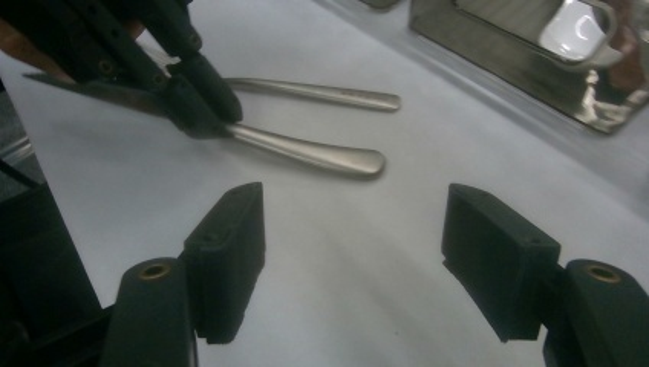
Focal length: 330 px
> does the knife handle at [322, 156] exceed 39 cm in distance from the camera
no
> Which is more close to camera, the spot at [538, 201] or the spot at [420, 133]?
the spot at [538, 201]
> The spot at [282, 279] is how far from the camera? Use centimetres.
16.2 cm
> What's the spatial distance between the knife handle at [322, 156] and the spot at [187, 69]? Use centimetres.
8.6 cm
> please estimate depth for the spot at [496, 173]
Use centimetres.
18.1 cm
